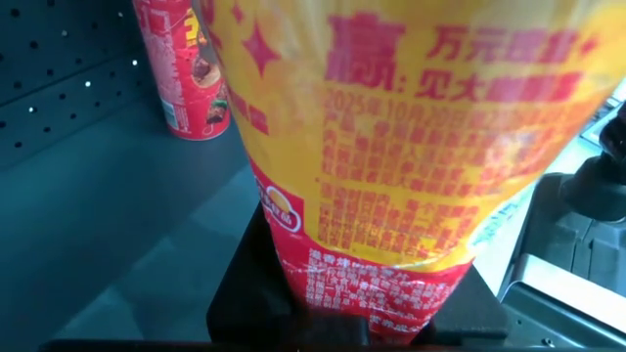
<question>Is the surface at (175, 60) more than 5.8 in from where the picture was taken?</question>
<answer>yes</answer>
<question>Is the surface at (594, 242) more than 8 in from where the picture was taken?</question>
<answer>yes</answer>
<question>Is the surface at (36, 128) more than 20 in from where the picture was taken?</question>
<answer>no</answer>
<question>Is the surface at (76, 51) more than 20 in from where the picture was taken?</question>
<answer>no</answer>
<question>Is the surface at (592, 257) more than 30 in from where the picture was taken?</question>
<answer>no</answer>
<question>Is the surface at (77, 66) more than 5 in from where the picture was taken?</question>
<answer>yes</answer>
